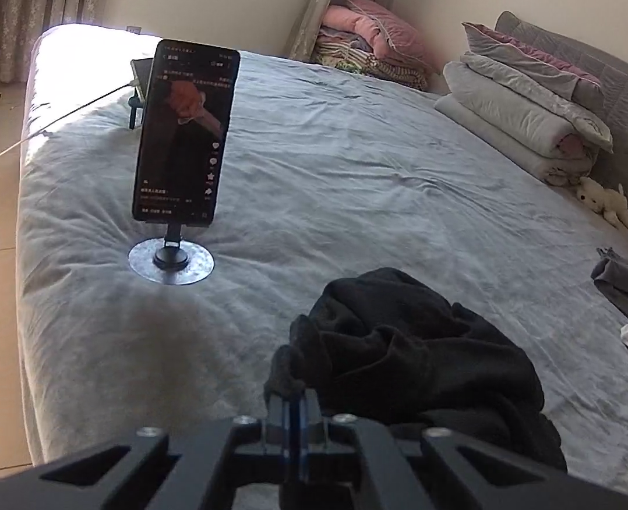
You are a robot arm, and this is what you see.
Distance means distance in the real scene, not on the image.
The point at (623, 237) lies at a distance from the point at (532, 258) of about 0.89 metres.
Relative to the camera, the point at (475, 147) sits at a depth of 1.38 metres.
Measured from the camera, the farther of the point at (532, 258) and the point at (623, 237) is the point at (623, 237).
From the viewpoint of this photo, the point at (319, 36) is 2.44 metres away.
Looking through the camera, the point at (216, 243) is about 0.46 metres away.
The distance between the camera and the point at (244, 39) comes out to 2.38 metres.
